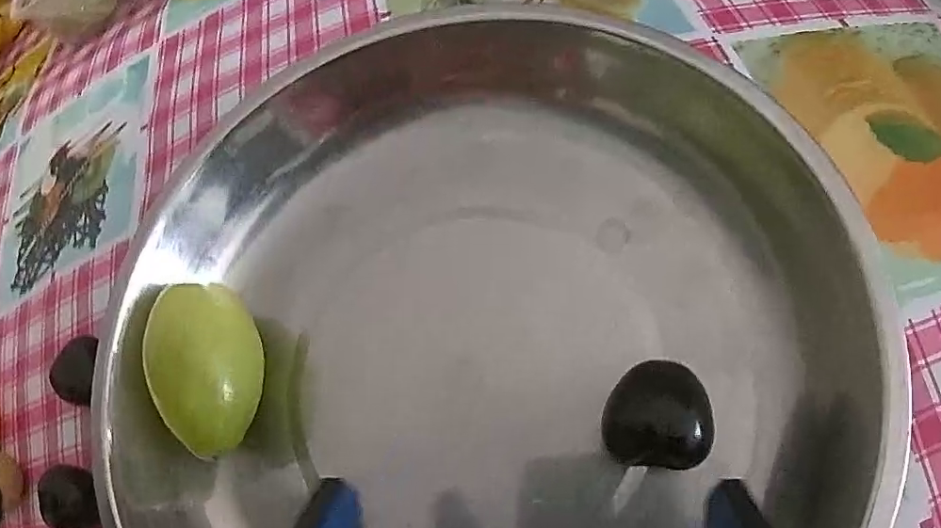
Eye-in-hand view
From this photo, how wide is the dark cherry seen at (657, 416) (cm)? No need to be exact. 3 cm
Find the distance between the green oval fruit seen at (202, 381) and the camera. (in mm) 143 mm
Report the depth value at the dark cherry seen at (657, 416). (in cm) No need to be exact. 14 cm
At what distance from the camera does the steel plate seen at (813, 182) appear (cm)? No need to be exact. 14 cm
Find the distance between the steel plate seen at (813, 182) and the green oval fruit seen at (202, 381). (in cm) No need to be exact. 18 cm
